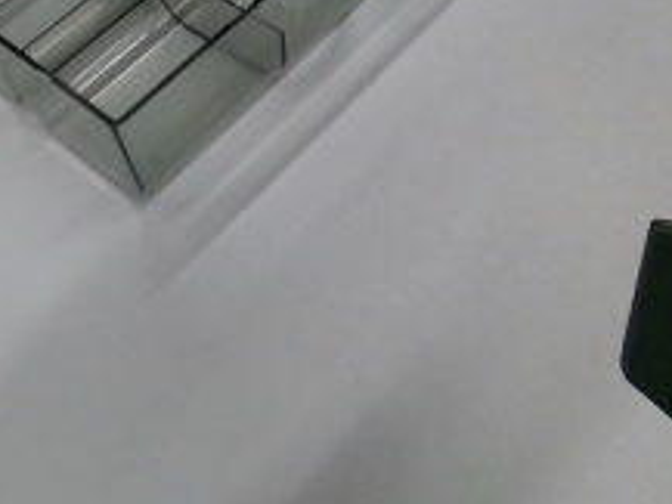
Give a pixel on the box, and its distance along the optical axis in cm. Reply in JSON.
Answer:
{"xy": [119, 35], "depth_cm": 22.6}

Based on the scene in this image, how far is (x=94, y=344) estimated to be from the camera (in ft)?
0.589

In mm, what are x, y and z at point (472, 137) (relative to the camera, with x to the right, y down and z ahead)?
(41, -35, 210)

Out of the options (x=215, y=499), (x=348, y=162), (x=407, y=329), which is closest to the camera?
(x=215, y=499)

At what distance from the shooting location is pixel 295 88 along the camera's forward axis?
0.722 feet

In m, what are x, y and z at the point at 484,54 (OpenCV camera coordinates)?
(0.048, -0.065, 0.224)

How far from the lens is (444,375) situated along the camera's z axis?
0.178m

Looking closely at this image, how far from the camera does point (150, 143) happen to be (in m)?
0.178

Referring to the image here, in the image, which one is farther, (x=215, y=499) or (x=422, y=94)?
(x=422, y=94)

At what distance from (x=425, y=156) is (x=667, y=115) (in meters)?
0.073

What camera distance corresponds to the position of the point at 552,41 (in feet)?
0.741

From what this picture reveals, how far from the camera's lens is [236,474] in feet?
0.543

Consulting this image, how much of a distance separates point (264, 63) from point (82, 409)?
11.6 centimetres

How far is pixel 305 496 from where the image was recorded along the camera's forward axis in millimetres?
164

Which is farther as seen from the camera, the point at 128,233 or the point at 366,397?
the point at 128,233

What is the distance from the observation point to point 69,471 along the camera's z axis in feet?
0.539

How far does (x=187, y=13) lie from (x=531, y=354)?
0.503ft

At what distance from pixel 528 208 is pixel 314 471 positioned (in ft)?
0.311
